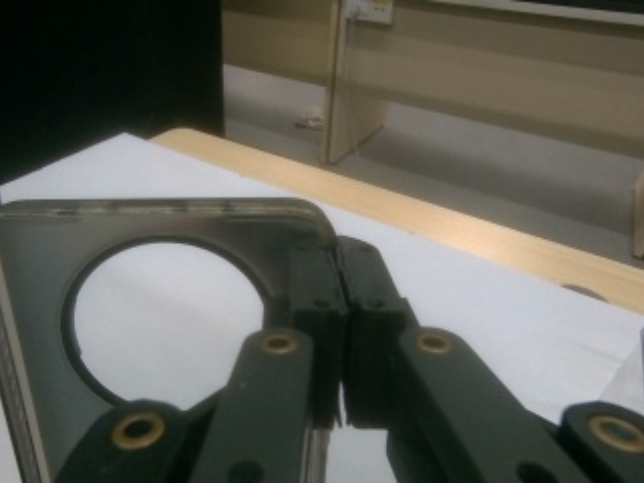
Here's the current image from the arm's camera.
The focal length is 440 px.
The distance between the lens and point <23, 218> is 11.2 centimetres.
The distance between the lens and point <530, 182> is 195.3 centimetres.
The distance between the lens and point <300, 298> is 8.3 centimetres.
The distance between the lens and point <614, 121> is 140.5 centimetres.
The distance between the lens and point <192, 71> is 135.9 centimetres.
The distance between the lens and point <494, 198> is 181.5 centimetres.
